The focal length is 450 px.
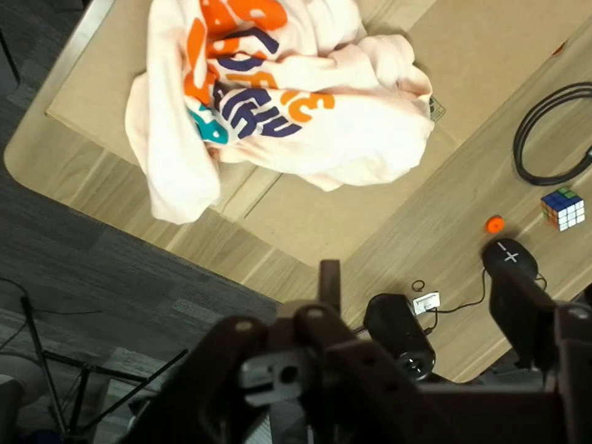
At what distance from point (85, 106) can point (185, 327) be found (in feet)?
5.52

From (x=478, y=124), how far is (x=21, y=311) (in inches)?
72.29

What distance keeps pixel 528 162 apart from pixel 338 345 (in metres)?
0.92

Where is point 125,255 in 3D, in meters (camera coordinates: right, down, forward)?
(-0.621, 0.124, 1.723)

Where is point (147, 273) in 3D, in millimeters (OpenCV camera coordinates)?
(-565, 197, 1787)

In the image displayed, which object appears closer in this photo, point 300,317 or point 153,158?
point 300,317

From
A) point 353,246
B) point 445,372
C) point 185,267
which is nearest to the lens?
point 353,246

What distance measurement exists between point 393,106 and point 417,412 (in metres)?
0.36

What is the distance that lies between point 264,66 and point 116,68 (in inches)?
5.24

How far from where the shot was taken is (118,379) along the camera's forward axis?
2.02 m

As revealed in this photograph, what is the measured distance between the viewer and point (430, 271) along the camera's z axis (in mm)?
1011

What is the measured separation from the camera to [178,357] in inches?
80.85

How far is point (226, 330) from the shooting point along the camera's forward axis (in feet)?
0.38

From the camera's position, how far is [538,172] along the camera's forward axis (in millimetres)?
901

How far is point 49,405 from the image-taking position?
2.10 meters

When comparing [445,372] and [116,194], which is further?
[445,372]

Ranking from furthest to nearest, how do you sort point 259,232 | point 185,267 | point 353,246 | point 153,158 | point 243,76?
point 185,267 → point 353,246 → point 259,232 → point 153,158 → point 243,76

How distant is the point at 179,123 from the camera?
376 millimetres

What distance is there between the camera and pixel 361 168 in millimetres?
451

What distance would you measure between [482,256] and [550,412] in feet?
3.31

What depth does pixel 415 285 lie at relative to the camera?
3.387 feet

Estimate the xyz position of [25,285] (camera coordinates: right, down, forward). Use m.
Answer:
(-0.971, 0.231, 1.728)

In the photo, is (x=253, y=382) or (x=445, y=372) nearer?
(x=253, y=382)
